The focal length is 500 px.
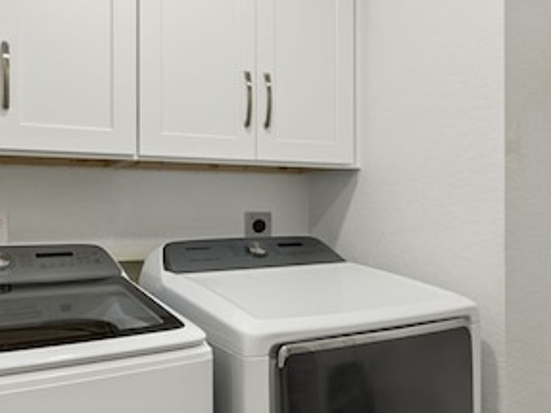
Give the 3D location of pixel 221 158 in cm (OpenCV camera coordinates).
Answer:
(-20, -16, 173)

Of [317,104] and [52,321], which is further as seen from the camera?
[317,104]

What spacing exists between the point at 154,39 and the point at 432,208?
106cm

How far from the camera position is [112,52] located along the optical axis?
152cm

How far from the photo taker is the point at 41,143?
55.2 inches

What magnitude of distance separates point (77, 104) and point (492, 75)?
4.02 ft

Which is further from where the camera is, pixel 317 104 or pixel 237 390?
pixel 317 104

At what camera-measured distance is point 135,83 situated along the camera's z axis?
156 centimetres

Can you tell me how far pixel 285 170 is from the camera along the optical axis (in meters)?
2.18

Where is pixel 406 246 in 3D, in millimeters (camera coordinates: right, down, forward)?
(444, 147, 1830)

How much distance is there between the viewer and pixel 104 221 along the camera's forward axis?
182cm

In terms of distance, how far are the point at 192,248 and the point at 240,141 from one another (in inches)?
16.2

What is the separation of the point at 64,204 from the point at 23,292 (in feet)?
1.80

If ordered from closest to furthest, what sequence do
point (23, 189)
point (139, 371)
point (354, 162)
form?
point (139, 371)
point (23, 189)
point (354, 162)

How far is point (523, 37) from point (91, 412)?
1.54m

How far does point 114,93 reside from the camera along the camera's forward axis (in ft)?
5.01

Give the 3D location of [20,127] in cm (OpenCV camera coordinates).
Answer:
(-74, -22, 137)

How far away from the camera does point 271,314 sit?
123 cm

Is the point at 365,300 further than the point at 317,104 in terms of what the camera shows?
No

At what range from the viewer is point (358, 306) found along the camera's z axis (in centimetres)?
135

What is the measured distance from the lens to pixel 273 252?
6.21 feet

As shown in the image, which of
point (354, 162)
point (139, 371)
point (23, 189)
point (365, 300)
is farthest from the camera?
point (354, 162)

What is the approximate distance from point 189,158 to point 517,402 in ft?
4.07
